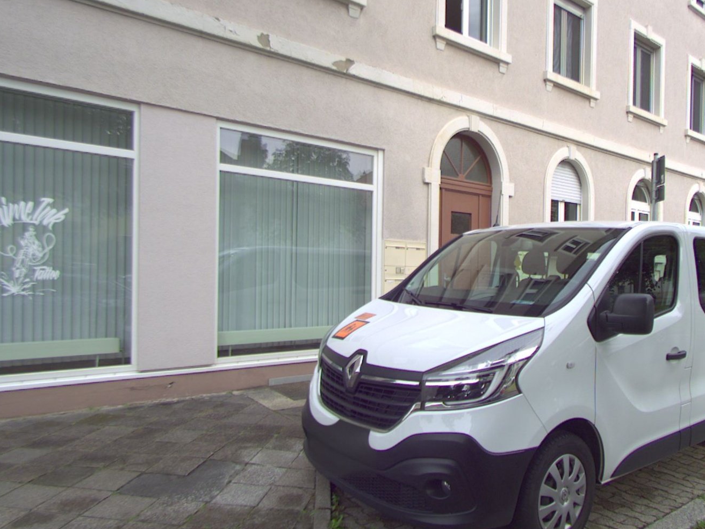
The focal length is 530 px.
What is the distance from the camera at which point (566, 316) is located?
2.87 metres

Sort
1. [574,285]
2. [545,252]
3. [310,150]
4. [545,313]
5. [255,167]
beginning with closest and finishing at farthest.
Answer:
1. [545,313]
2. [574,285]
3. [545,252]
4. [255,167]
5. [310,150]

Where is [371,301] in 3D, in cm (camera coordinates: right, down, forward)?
(15, 27, 400)

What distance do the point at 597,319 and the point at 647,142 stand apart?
1000cm

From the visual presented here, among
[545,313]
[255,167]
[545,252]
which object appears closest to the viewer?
[545,313]

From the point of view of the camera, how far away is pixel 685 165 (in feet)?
39.5

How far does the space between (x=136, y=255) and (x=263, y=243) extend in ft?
5.11

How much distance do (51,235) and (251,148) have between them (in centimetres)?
236

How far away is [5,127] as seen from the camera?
16.8ft

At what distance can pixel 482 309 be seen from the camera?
10.2 ft

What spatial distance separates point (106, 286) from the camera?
5.78m

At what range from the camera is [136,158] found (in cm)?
569

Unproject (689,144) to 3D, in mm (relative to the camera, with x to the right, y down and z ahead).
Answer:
(8114, -2776, 12209)

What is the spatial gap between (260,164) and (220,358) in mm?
2308

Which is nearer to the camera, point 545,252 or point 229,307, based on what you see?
point 545,252

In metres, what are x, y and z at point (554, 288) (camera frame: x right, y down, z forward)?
(1.22, 0.14, 3.11)

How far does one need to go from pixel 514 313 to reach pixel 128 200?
14.6ft

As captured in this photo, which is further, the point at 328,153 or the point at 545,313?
the point at 328,153

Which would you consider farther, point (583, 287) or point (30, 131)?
point (30, 131)

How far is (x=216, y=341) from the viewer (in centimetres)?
609

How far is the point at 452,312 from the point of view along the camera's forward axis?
3175 millimetres

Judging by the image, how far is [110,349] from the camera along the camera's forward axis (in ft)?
19.0

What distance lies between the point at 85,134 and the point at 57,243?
3.59 feet
